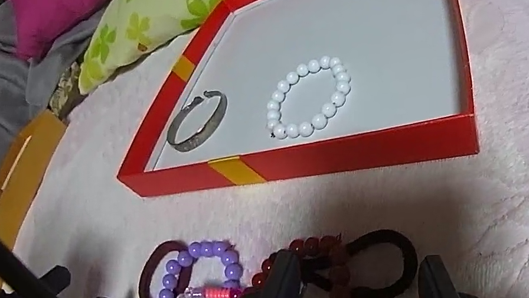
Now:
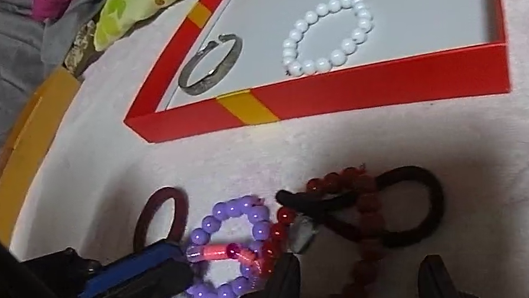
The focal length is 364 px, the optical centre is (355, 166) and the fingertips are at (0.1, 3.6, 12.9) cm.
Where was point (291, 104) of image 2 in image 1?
[277, 168]
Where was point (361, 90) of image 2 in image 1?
[341, 156]
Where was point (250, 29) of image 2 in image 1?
[233, 85]
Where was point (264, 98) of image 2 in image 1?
[252, 163]
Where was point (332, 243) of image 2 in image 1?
[317, 297]
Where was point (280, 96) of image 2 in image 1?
[267, 161]
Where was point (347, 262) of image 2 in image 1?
out of view
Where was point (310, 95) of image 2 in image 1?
[294, 160]
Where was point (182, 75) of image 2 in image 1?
[170, 130]
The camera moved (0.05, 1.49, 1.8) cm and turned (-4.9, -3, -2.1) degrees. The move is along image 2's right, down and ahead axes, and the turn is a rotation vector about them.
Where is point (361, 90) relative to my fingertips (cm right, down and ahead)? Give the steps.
Match in image 1: (341, 156)
Lens distortion: small
Without the rotation = (341, 156) rotated by (4.9, 3, 2.1) degrees = (361, 125)
Disparity in y = 125 - 90 = 35 px
Pixels from centre = 125 - 166 = -41 px
Depth = (focal length × move down - pixels from centre × move ahead) / disparity = (364 × 1.49 - (-41) × 1.8) / 35 = (542.36 - (-73.8)) / 35 = 616.16 / 35 = 17.6 cm
Right of the camera = (x - centre x) × depth / focal length = (361 - 355) × 17.6 / 364 = 0.3 cm
Down from the camera = (y - centre y) × depth / focal length = (90 - 166) × 17.6 / 364 = -3.7 cm
Offset = (right, down, depth) - fingertips = (0.3, -3.7, 17.6) - (0.1, 3.6, 12.9) = (0.2, -7.3, 4.7) cm
Between the fingers? no
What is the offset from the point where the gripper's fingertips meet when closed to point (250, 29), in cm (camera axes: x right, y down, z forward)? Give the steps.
Match in image 1: (233, 85)
Lens distortion: too large to triangulate
Depth ≈ 27.6 cm
Right of the camera ≈ -8.7 cm
Down from the camera ≈ -11.4 cm
Offset = (right, down, depth) - fingertips = (-8.7, -11.4, 27.6) - (0.1, 3.6, 12.9) = (-8.8, -15.0, 14.7) cm
Between the fingers? no
